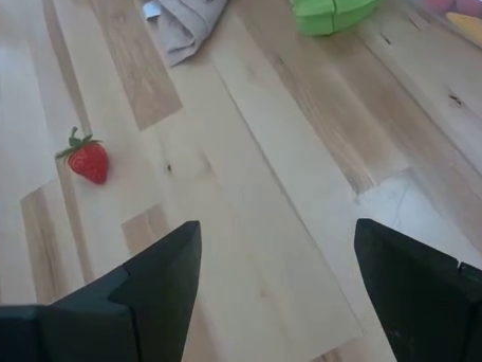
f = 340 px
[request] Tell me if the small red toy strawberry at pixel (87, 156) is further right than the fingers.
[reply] No.
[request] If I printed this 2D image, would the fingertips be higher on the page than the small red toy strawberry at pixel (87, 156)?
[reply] No.
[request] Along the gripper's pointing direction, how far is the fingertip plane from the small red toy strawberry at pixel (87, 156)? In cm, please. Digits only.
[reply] 17.9
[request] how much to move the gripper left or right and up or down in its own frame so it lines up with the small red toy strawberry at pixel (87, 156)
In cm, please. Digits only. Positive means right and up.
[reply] (-14.6, -3.2)
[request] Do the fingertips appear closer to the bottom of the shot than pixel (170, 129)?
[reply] Yes.
